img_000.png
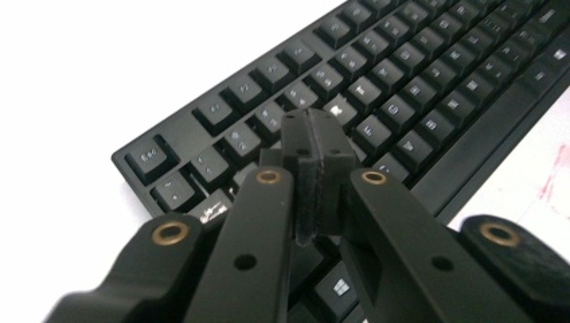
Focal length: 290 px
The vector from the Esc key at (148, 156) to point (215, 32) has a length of 102 mm.
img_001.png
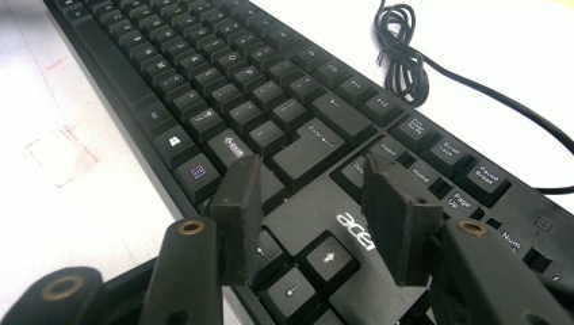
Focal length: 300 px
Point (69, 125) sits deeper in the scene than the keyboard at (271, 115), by 24 mm.
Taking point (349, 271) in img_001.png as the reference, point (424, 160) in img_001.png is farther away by 28 mm.
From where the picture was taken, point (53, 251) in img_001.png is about 135 mm away.
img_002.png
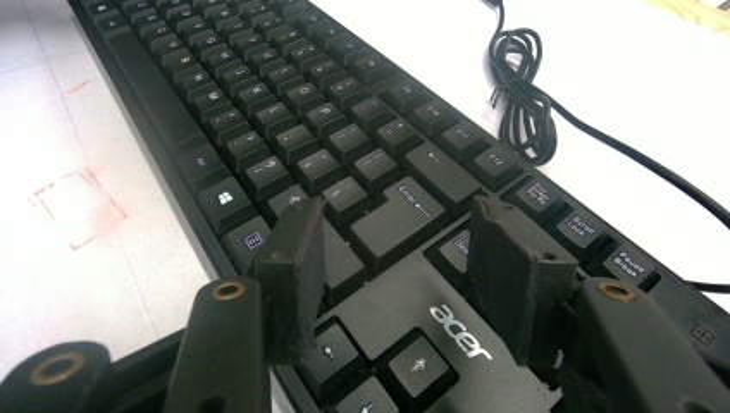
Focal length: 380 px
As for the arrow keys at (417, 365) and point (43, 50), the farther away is point (43, 50).
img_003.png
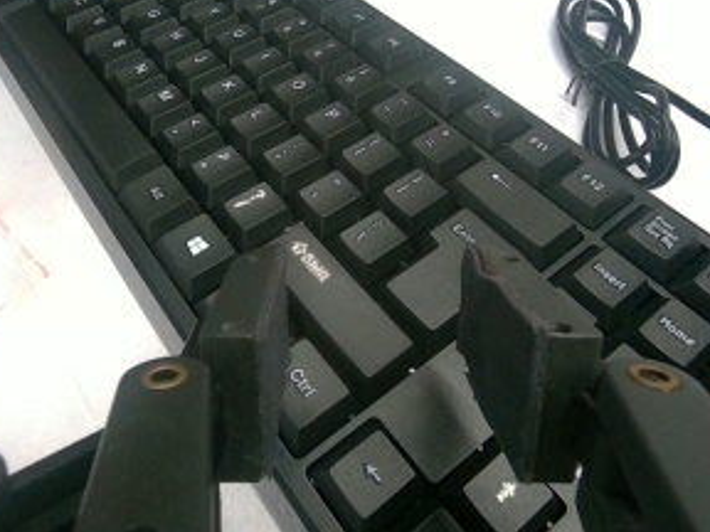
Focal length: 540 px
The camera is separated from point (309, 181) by 157 mm.
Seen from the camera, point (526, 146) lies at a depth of 160 mm.
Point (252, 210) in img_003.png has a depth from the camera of 146 mm.
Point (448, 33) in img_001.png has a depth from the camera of 241 mm.
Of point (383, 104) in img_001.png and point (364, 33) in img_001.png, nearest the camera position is point (383, 104) in img_001.png.
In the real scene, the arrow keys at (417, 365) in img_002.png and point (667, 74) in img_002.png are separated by 253 mm, point to point.
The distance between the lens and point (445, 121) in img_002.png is 170 mm.
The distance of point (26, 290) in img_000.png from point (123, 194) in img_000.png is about 55 mm.
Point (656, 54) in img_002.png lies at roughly 250 mm from the camera.
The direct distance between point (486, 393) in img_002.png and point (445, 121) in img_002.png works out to 112 mm.
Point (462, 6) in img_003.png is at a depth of 246 mm.
